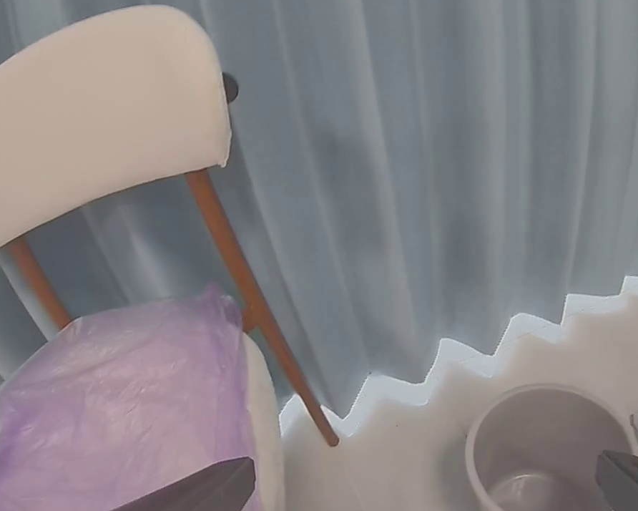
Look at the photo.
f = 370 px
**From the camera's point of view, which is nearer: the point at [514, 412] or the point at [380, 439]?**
The point at [514, 412]

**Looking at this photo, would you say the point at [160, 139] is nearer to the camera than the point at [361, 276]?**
Yes

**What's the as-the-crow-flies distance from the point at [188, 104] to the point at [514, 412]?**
56.5 cm

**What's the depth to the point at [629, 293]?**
80.3 cm

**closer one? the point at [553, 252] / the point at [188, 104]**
The point at [188, 104]

